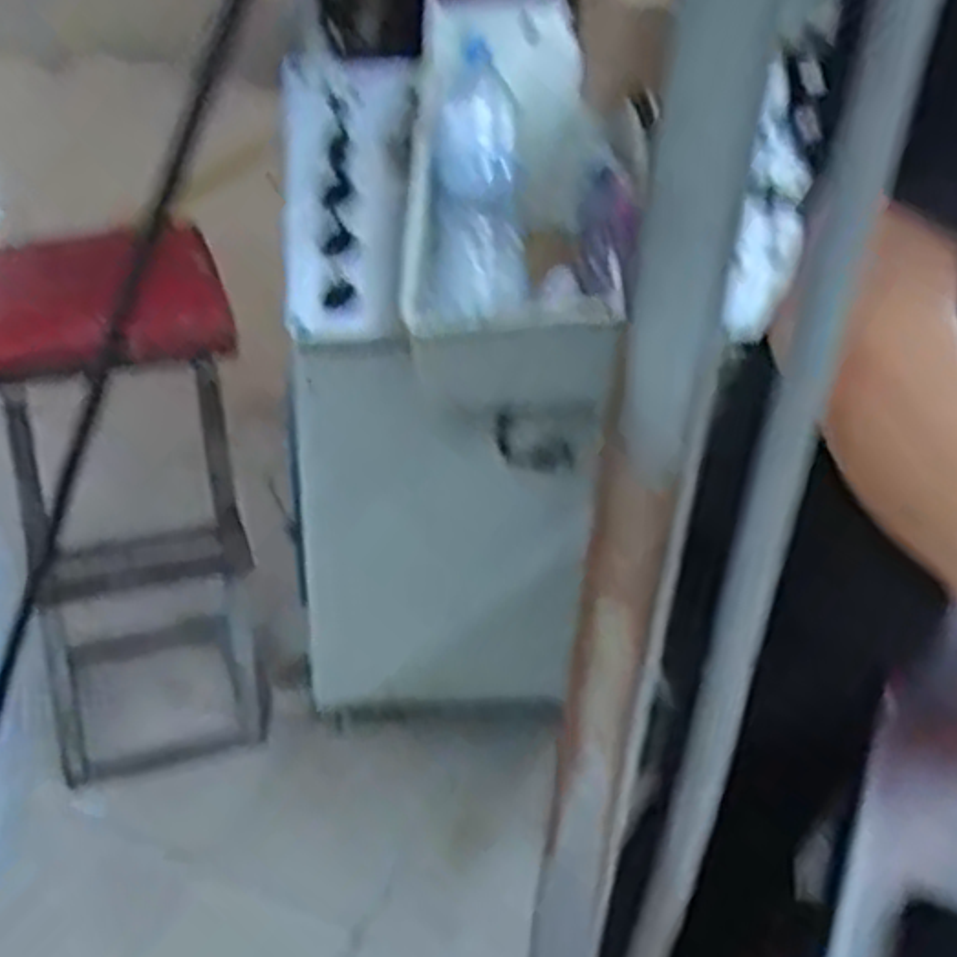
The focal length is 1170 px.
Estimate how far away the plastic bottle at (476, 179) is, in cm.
122.3
